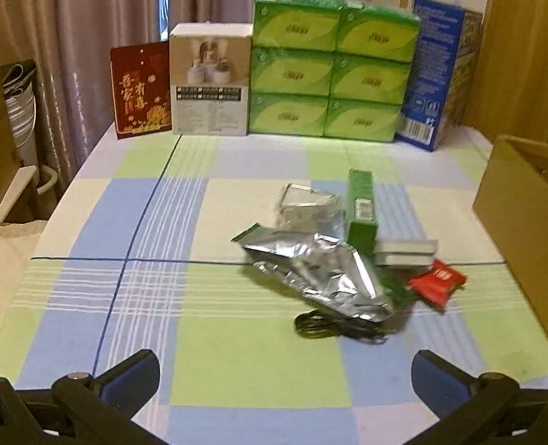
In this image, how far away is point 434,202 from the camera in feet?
1.751

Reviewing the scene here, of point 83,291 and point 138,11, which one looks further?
point 138,11

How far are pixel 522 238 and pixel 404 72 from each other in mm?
338

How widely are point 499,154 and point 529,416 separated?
0.468 meters

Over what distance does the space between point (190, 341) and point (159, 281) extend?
0.084 m

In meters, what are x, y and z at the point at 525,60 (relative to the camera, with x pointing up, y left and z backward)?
(0.390, -0.571, -0.700)

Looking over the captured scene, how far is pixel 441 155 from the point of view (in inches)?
26.19

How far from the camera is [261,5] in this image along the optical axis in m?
0.515

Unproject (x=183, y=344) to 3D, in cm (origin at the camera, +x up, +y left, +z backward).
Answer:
(-10.6, 8.0, -32.2)

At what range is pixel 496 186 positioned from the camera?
45.8cm

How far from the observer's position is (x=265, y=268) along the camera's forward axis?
37.2 cm

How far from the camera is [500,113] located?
30.81 inches

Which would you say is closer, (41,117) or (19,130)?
(19,130)

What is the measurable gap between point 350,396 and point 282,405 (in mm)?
57

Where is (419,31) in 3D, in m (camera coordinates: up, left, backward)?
(0.313, -0.228, -0.541)

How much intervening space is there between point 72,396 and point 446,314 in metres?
0.370

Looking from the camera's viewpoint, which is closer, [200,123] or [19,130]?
[200,123]

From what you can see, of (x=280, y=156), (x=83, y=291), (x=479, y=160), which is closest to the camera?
(x=83, y=291)

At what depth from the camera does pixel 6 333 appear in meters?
0.306

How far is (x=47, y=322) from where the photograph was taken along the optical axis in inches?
12.77

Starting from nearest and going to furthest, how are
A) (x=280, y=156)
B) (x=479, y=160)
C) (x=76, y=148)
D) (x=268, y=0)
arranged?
(x=268, y=0)
(x=280, y=156)
(x=479, y=160)
(x=76, y=148)

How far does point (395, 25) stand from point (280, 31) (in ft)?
0.591

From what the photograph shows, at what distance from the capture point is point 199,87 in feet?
1.952
